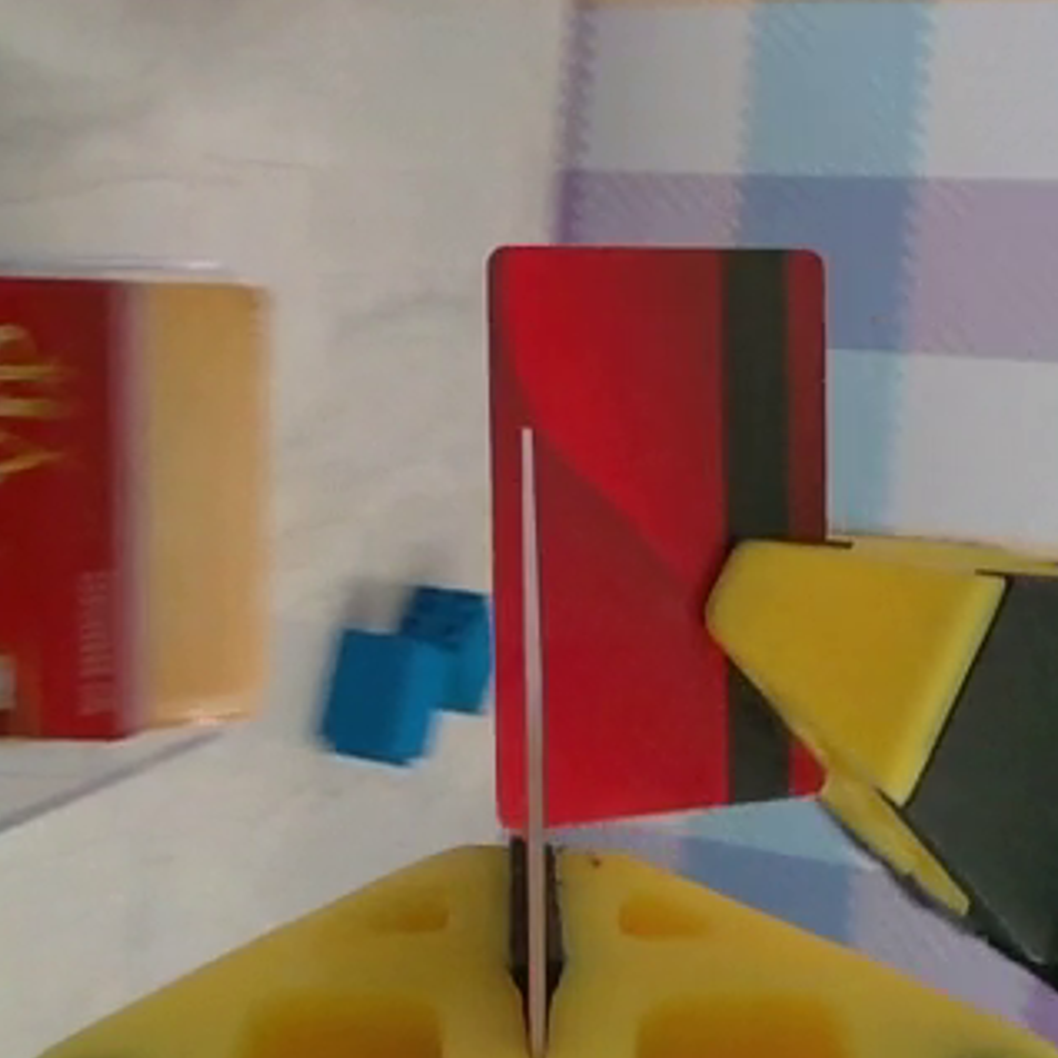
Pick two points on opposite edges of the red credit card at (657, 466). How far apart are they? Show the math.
Actual span ≈ 8.3 cm
Edge pixels: (657, 251), (657, 810)
Span in the image = 810 - 251 = 559 px
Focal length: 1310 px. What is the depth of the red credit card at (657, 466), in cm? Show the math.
Distance from the camera = focal length · actual span / span in the image = 1310 · 8.3 / 559 = 19.5 cm
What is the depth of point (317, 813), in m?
0.462
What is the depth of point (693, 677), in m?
0.195
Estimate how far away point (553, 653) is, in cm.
18.8
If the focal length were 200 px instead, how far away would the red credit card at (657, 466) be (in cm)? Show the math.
Distance from the camera = focal length · actual span / span in the image = 200 · 8.3 / 559 = 3.0 cm
